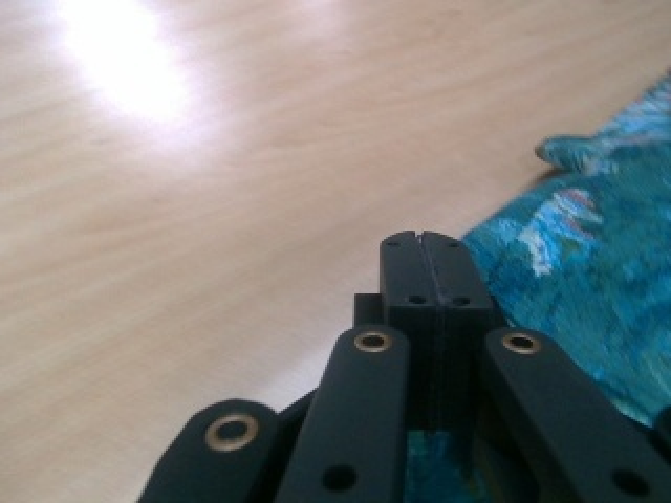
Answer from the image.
1. Let me know the depth of pixel 200,392. Give it in metres. Just the number.
0.158
2. the camera and pixel 659,351 more than 0.07 m apart?
yes
3. What's the length of the vector from pixel 600,40 to pixel 200,392 in metres? Just the number.
0.329
